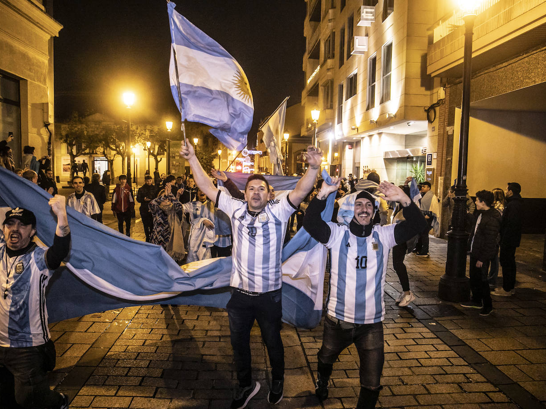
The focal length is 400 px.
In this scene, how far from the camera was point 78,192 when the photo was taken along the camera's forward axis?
872 centimetres

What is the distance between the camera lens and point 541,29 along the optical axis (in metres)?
8.68

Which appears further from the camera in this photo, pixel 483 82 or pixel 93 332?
pixel 483 82

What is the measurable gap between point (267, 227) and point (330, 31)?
93.6 feet

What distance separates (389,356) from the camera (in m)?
4.87

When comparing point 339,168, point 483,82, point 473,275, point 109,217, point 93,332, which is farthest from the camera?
point 339,168

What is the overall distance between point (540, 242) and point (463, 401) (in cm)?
1141

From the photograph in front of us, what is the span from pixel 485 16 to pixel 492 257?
7501 millimetres

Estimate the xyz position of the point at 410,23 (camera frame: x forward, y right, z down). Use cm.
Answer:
(1664, 575, -757)

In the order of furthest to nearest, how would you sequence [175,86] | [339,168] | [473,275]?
[339,168]
[473,275]
[175,86]

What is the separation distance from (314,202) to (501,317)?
15.1ft

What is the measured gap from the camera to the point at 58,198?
123 inches

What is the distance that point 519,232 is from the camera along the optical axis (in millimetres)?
7685

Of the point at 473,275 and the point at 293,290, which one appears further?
the point at 473,275

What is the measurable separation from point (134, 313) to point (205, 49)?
4.10 m

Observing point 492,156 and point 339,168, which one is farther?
point 339,168

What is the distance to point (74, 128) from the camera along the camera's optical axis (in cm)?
4707

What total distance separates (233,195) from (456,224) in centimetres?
421

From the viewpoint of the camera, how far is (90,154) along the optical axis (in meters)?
56.4

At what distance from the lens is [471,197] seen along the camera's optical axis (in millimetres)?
13738

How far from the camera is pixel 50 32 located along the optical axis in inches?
628

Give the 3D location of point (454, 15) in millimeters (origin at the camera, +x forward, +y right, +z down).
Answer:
(12304, 5605, -5845)

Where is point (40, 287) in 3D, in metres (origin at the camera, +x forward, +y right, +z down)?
(3.16, -1.83, 0.66)
